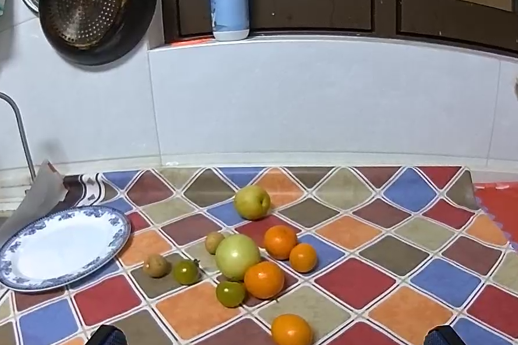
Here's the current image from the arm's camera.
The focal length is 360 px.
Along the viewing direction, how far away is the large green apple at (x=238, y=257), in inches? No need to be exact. 15 in
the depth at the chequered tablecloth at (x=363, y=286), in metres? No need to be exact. 0.37 m
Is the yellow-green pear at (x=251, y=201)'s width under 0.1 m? Yes
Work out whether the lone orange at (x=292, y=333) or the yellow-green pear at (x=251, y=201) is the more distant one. The yellow-green pear
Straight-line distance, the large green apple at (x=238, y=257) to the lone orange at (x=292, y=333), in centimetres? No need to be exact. 11 cm
